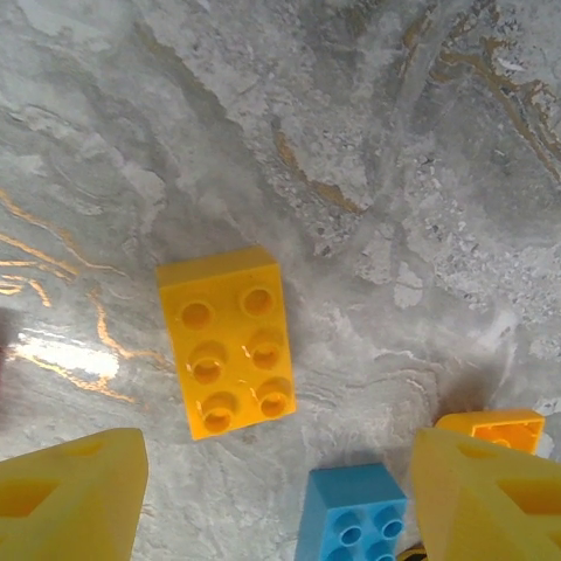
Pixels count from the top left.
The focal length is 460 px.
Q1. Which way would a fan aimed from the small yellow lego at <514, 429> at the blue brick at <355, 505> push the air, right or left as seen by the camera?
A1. left

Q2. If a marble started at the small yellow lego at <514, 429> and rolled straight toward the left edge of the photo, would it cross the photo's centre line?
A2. yes

